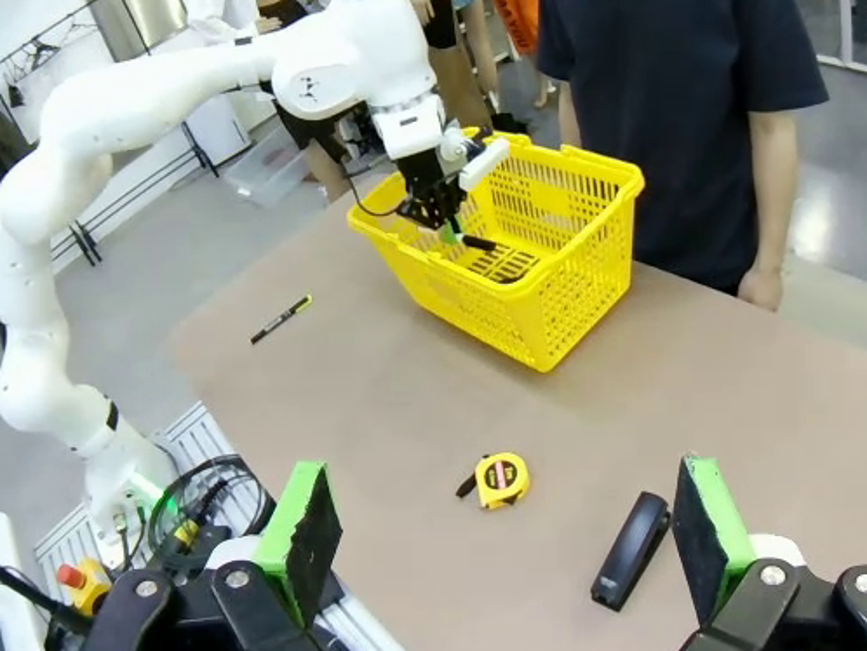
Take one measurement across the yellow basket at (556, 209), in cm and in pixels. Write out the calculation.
Actual size ≈ 27.6 cm
Opposite edges: (449, 322), (544, 148)
Size in pixels = √((544 − 449)² + (322 − 148)²) = 198 px
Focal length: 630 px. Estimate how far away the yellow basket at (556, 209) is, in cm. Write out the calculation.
Distance from the camera = focal length × actual size / size in pixels = 630 × 27.6 / 198 = 87.8 cm
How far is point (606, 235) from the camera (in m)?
0.75
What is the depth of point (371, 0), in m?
0.62
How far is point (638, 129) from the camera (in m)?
0.92
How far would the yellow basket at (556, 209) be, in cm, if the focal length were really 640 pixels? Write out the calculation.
Distance from the camera = focal length × actual size / size in pixels = 640 × 27.6 / 198 = 89.2 cm
